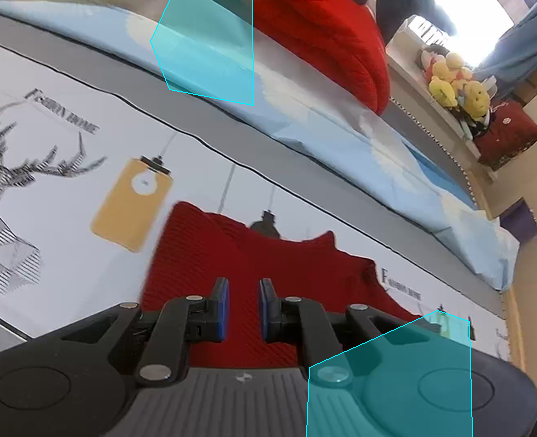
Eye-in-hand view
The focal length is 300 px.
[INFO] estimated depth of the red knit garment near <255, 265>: 32.8 centimetres.
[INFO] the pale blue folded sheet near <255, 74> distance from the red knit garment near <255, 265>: 40.3 centimetres.
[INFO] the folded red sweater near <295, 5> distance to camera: 46.8 centimetres.
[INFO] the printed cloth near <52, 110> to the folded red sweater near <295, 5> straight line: 45.6 centimetres.
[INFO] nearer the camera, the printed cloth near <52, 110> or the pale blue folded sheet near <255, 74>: The printed cloth.
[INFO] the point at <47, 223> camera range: 24.1 centimetres.
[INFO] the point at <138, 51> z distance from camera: 41.4 centimetres.
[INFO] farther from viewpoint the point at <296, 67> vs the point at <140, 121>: The point at <296, 67>.
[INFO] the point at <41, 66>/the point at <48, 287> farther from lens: The point at <41, 66>.
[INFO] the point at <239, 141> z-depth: 46.1 centimetres.
